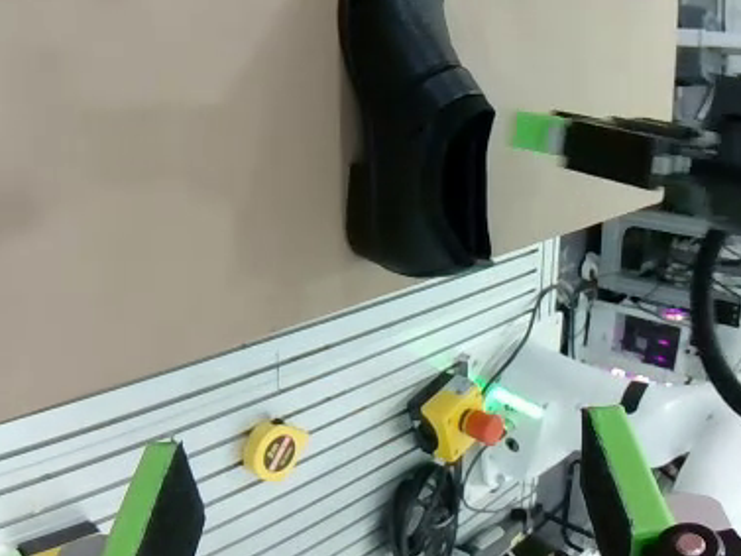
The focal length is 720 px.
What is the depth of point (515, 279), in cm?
97.2
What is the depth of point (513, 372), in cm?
94.8
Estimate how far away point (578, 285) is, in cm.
282.9
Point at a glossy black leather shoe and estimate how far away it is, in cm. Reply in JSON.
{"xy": [417, 215], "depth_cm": 46.6}
